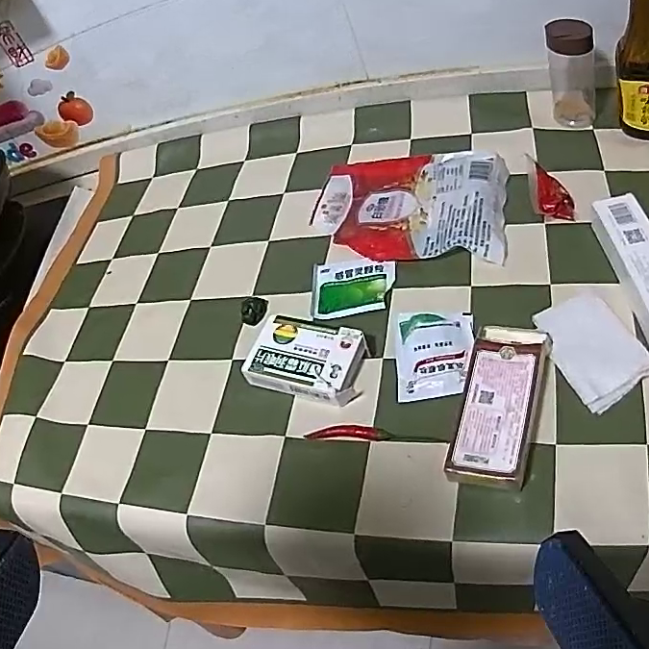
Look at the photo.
nearest pick (the white sachet located at (427, 353), the green-and-cream checkered mat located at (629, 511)): the green-and-cream checkered mat
range to the green sachet located at (350, 287): 59.4 cm
more remote of the green-and-white medicine box located at (307, 362) and the folded tissue: the green-and-white medicine box
the red chili distance from lens: 50.3 cm
object length the green-and-white medicine box located at (307, 362): 10.6 cm
greater camera distance (the brown sauce bottle, the spice jar): the spice jar
